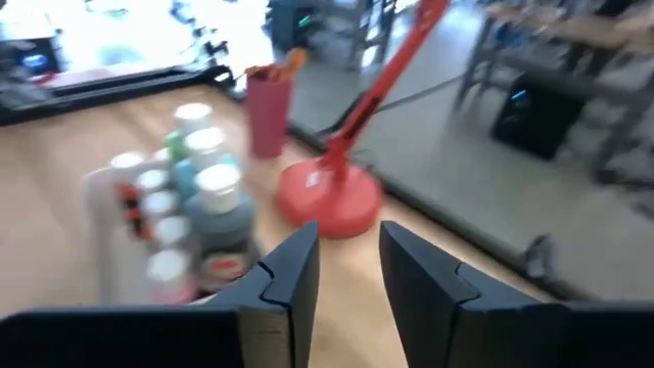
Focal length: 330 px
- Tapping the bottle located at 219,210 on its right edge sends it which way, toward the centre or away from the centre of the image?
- away from the centre
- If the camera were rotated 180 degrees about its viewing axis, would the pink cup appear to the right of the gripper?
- yes
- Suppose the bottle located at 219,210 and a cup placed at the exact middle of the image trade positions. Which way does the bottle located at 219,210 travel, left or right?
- right
